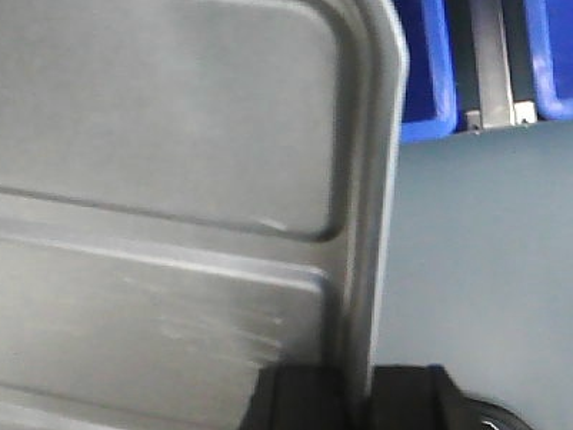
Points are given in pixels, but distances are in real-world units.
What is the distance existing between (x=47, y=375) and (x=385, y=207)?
7.1 centimetres

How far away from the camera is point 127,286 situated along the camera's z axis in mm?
119

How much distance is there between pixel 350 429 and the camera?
3.98 inches

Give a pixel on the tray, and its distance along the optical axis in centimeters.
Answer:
(103, 190), 11.2 centimeters

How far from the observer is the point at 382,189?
0.113 meters

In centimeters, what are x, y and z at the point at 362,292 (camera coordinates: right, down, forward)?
(1.2, 1.3, 11.5)

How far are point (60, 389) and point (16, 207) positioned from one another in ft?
0.116

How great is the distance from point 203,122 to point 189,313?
0.107 ft

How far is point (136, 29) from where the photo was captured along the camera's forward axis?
11.7 cm

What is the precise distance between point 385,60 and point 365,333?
4.4 cm

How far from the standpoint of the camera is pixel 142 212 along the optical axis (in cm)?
11.3

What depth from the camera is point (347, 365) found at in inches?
4.39

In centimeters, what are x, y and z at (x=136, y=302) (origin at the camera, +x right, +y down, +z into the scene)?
(-2.5, 1.4, 11.9)

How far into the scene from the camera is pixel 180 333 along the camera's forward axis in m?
0.121

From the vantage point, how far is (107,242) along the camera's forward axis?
0.116 m
